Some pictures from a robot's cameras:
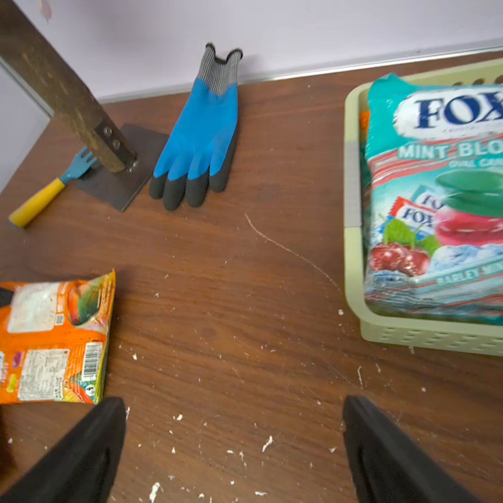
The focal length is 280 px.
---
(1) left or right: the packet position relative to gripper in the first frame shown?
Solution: left
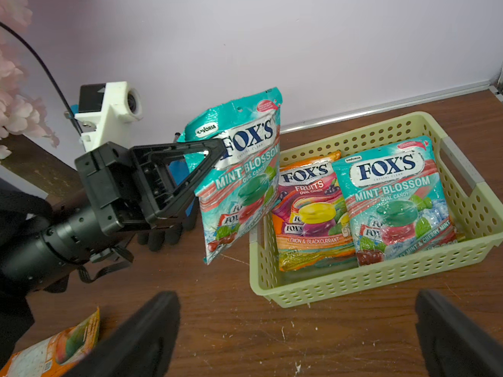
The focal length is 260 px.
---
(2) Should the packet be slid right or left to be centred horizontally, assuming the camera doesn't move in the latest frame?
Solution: left
